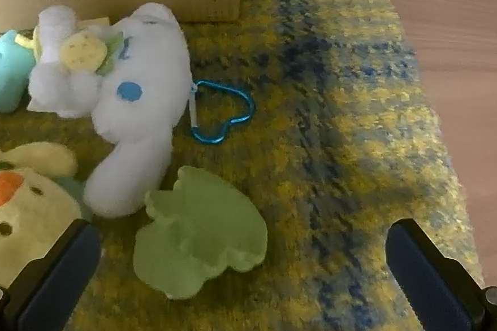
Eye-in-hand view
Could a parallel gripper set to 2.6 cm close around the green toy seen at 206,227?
No
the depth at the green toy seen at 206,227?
143 mm
